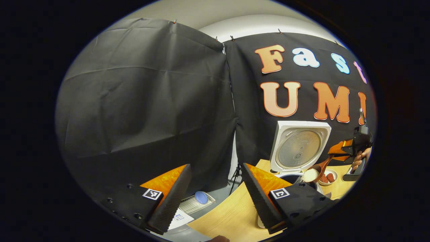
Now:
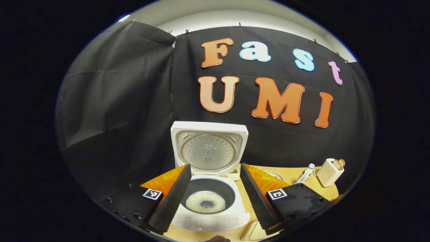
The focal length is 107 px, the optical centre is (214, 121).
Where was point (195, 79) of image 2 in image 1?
[256, 85]
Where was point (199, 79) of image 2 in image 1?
[262, 85]
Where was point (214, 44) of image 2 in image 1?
[268, 51]
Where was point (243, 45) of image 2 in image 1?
[293, 51]
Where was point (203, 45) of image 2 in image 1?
[256, 51]
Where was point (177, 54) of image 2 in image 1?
[231, 61]
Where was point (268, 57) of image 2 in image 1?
[318, 63]
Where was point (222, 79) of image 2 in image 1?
[285, 85]
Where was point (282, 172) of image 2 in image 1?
[333, 171]
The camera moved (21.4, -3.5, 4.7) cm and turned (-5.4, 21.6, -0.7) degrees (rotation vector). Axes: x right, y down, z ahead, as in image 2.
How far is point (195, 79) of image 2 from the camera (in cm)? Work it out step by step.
Same point in image 1: (256, 85)
Lens distortion: too large to triangulate
Depth by eye ~ 84.5 cm
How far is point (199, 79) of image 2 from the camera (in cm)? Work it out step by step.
Same point in image 1: (262, 85)
Lens distortion: too large to triangulate
Depth by eye ~ 80.7 cm
